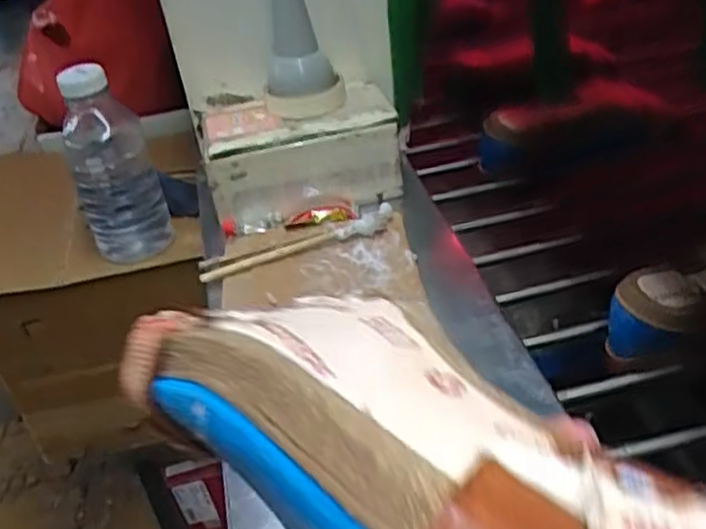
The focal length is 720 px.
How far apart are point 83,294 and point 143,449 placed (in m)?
0.290

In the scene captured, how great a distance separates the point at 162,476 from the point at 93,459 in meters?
0.477

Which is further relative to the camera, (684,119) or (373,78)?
(684,119)

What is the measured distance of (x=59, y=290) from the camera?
2.855 ft

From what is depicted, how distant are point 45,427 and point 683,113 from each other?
0.916 meters

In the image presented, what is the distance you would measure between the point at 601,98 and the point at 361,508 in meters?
0.760

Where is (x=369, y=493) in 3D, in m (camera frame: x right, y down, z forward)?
(0.003, 0.046, 0.145)

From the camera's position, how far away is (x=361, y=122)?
0.714m

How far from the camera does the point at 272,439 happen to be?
0.164m

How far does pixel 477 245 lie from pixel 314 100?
0.260 m

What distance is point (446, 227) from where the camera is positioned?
745 mm

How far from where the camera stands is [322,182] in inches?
28.50

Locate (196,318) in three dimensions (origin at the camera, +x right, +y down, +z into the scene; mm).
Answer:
(-42, 15, 196)

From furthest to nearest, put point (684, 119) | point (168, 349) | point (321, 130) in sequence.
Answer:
point (684, 119), point (321, 130), point (168, 349)

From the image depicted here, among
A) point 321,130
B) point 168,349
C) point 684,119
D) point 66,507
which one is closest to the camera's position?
point 168,349

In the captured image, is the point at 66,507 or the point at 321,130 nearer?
the point at 321,130

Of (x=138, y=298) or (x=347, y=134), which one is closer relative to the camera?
(x=347, y=134)

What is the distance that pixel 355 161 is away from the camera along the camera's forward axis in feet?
2.344

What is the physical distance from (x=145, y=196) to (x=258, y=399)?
2.464ft

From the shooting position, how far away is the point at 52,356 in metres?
0.888

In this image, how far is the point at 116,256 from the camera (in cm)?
86.1

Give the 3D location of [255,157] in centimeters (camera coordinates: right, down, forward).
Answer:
(-9.3, -10.2, 69.1)

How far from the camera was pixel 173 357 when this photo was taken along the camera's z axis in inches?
7.58
